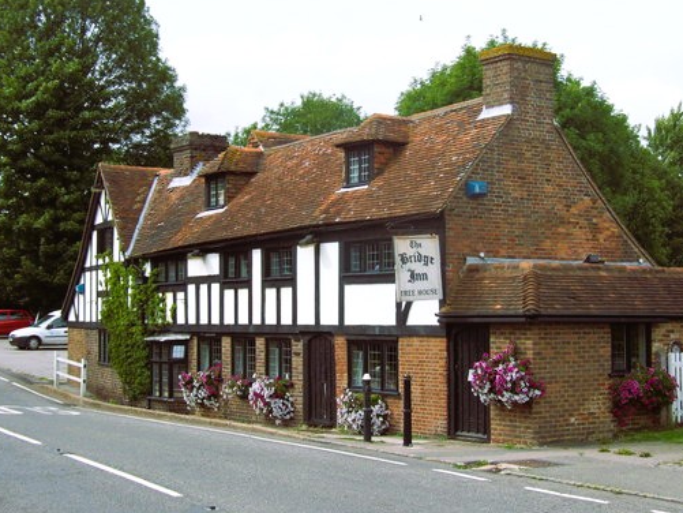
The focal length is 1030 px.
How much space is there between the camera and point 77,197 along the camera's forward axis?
48150mm

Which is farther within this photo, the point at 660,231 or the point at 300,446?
the point at 660,231

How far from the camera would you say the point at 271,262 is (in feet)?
87.2

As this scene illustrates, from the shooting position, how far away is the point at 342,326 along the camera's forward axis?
23.6m

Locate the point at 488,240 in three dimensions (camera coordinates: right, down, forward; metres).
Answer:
(3.09, -0.33, 21.54)

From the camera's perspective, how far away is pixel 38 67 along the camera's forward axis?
48049 mm

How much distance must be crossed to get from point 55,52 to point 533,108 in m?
32.2

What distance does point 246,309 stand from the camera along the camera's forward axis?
27.5m

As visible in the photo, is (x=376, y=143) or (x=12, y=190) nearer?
(x=376, y=143)

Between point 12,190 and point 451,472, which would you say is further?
point 12,190

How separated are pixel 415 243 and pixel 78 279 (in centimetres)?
2221

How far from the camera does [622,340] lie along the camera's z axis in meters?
20.2

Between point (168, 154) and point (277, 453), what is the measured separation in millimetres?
36829

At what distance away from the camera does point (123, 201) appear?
119ft

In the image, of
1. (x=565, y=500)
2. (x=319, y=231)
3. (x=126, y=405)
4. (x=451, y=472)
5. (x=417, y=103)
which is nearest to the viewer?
(x=565, y=500)

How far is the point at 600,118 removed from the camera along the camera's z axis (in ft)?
135

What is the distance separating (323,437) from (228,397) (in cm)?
786

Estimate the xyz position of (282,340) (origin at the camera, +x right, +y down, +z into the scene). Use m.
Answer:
(-1.49, 2.13, 26.21)

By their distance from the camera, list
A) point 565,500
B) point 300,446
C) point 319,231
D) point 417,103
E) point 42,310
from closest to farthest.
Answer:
1. point 565,500
2. point 300,446
3. point 319,231
4. point 417,103
5. point 42,310

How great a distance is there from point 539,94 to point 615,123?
20.3m

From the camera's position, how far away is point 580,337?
758 inches

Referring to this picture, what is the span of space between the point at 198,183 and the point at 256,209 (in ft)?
22.7

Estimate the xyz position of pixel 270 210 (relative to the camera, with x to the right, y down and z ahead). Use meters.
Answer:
(-1.87, -1.20, 27.13)
